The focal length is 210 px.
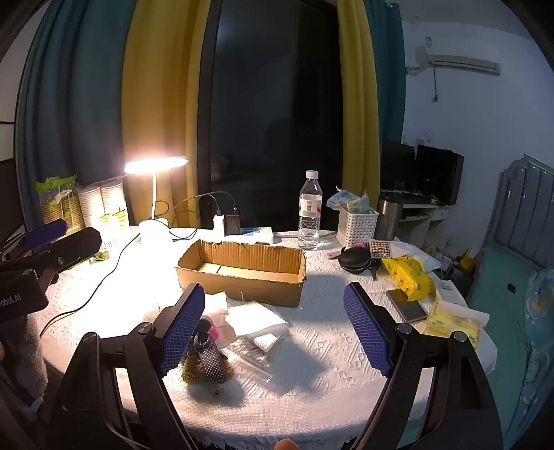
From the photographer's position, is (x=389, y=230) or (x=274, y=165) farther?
(x=274, y=165)

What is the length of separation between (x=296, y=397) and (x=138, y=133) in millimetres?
814

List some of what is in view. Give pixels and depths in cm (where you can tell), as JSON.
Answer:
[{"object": "open cardboard box", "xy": [242, 282], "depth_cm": 37.6}, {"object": "water bottle", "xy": [309, 211]}, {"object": "dark mesh pouch", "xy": [210, 360]}, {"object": "yellow-brown tuft", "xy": [192, 376], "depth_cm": 22.6}]

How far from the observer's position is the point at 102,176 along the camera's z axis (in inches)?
23.23

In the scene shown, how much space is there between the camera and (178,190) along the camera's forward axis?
0.758 meters

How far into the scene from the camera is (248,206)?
1.083 meters

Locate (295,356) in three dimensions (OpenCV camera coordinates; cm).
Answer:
(3.3, 20.6, 29.2)

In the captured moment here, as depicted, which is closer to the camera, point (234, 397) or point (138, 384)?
point (138, 384)

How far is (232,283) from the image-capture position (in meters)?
0.382

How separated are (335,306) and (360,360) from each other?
0.136 metres

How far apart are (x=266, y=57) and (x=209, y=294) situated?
107.1 cm

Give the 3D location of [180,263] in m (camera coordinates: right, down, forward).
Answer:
(-0.202, 0.080, 0.424)

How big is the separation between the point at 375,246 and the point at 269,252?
29.9 cm

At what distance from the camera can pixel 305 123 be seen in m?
1.012

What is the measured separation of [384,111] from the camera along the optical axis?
1297 millimetres

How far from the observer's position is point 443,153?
1.295m

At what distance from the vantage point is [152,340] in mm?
67

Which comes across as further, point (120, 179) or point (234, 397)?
point (120, 179)
